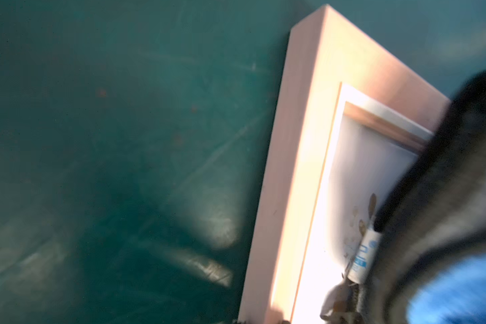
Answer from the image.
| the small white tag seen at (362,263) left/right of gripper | right |
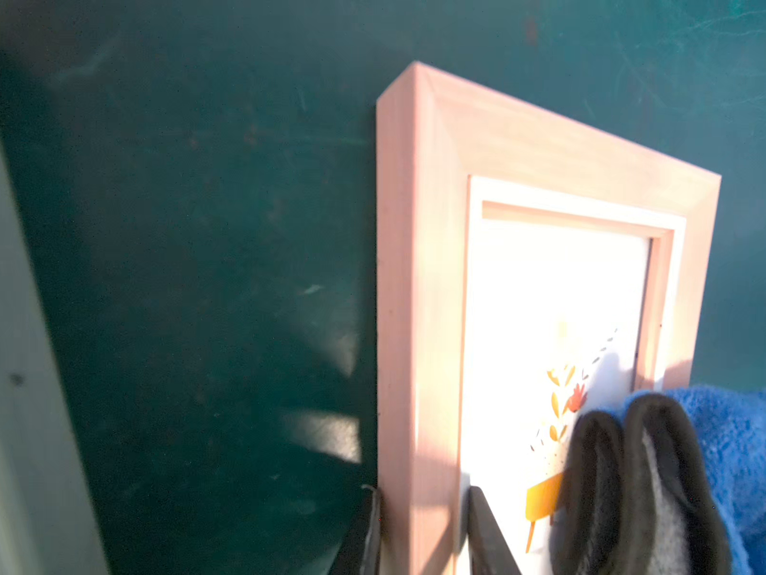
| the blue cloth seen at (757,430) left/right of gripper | right |
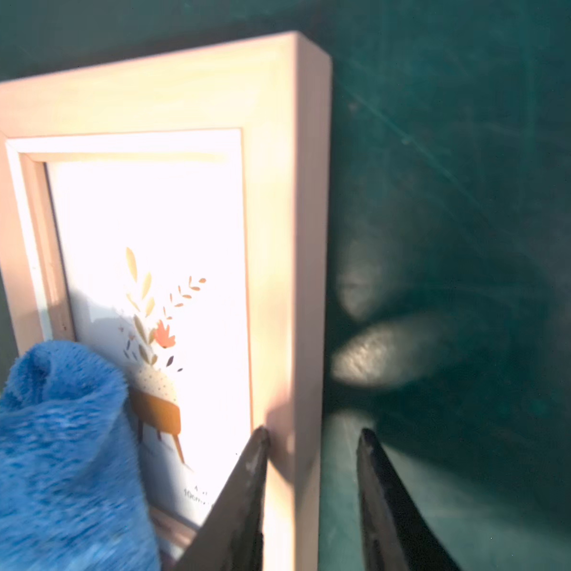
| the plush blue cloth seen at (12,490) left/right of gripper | left |
